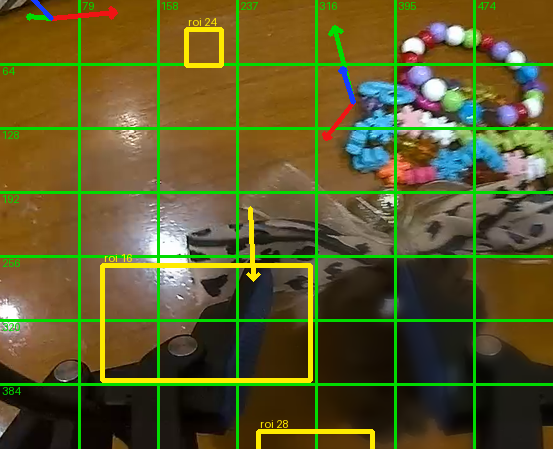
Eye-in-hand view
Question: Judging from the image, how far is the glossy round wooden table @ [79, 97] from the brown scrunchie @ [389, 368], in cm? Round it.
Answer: Around 17 centimetres.

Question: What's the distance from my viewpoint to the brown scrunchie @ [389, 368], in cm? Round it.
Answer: Around 13 centimetres.

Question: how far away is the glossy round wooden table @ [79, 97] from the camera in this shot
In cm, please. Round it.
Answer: Around 16 centimetres.

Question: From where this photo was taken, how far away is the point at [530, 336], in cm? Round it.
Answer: Around 15 centimetres.

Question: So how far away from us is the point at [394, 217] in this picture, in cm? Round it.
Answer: Around 14 centimetres.

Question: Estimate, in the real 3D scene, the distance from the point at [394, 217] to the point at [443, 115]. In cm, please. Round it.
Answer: Around 5 centimetres.

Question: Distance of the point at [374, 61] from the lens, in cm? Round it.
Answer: Around 16 centimetres.

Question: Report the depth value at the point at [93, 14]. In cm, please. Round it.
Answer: Around 16 centimetres.

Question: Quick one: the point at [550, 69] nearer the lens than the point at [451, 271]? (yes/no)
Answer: No.

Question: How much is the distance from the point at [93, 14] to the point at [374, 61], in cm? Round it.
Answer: Around 14 centimetres.

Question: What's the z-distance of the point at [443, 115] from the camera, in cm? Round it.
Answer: Around 15 centimetres.

